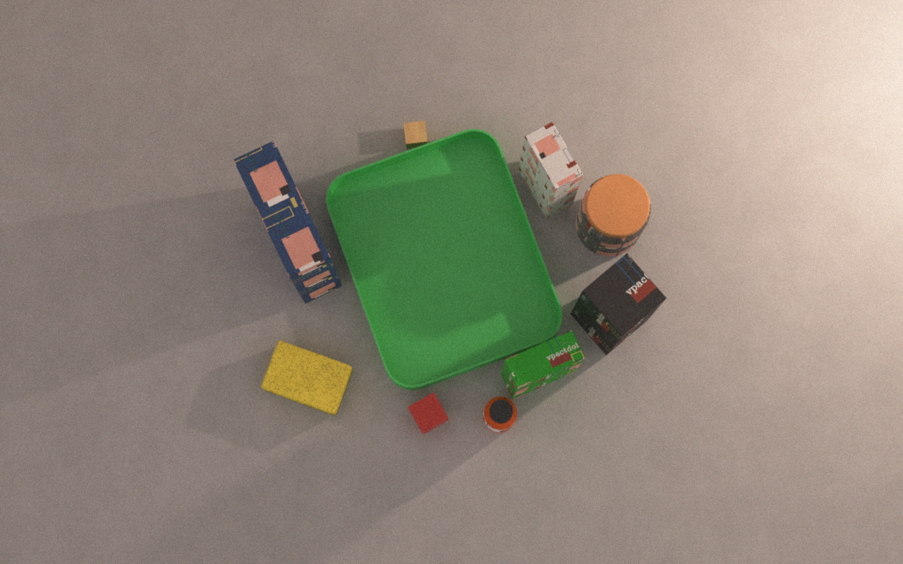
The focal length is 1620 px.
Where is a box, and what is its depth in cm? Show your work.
Pixel: (616, 304)
Endpoints: (595, 279), (637, 328)
Size in pixels = √((637 − 595)² + (328 − 279)²) = 65 px
Real size ≈ 7.9 cm
Distance from the camera = focal length × real size / size in pixels = 1620 × 7.9 / 65 = 196.9 cm
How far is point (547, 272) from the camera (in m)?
2.15
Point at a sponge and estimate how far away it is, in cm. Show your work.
Pixel: (307, 378)
Endpoints: (269, 364), (344, 391)
Size in pixels = √((344 − 269)² + (391 − 364)²) = 80 px
Real size ≈ 10.5 cm
Distance from the camera = focal length × real size / size in pixels = 1620 × 10.5 / 80 = 212.6 cm
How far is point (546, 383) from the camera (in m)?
2.13
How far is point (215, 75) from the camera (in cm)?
223.1
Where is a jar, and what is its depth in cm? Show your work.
Pixel: (613, 214)
Endpoints: (583, 197), (641, 232)
Size in pixels = √((641 − 583)² + (232 − 197)²) = 68 px
Real size ≈ 8.6 cm
Distance from the camera = focal length × real size / size in pixels = 1620 × 8.6 / 68 = 204.9 cm
